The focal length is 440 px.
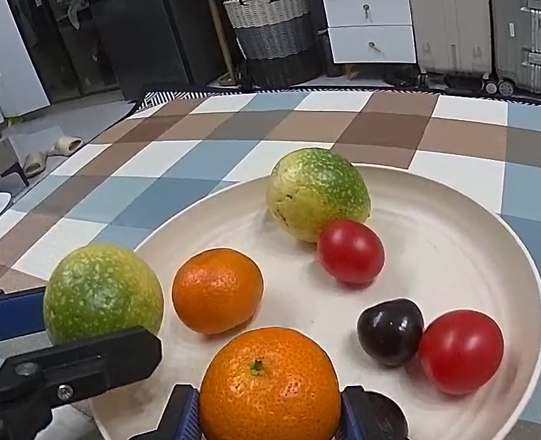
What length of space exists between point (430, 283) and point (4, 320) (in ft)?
0.62

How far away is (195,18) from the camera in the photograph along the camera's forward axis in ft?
6.40

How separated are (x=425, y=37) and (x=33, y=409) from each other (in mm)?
1701

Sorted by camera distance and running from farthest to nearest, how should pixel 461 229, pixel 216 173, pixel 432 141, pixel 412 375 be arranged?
1. pixel 216 173
2. pixel 432 141
3. pixel 461 229
4. pixel 412 375

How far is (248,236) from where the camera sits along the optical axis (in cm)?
25.0

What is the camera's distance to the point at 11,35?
96.16 inches

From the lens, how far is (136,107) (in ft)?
7.09

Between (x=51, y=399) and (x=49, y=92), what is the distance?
10.302 ft

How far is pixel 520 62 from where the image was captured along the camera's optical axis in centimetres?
132.3

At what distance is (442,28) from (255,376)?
5.437 ft

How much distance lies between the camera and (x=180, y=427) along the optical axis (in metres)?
0.09

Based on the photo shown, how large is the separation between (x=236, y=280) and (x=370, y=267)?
59 millimetres

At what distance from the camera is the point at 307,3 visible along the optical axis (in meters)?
1.72

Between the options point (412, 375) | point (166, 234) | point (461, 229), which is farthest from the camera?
point (166, 234)

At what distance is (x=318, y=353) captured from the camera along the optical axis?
0.11 meters

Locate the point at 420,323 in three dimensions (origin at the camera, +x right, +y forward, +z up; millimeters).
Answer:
(57, 154, -37)

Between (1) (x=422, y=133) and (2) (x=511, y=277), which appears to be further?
(1) (x=422, y=133)

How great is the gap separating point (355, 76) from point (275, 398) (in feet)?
6.06

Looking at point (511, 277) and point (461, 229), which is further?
point (461, 229)

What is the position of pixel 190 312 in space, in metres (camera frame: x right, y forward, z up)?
(-0.034, 0.180, -0.039)

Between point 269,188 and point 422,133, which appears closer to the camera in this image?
point 269,188

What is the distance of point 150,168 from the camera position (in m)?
0.38

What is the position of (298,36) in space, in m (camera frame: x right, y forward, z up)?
(0.116, 1.748, 0.788)
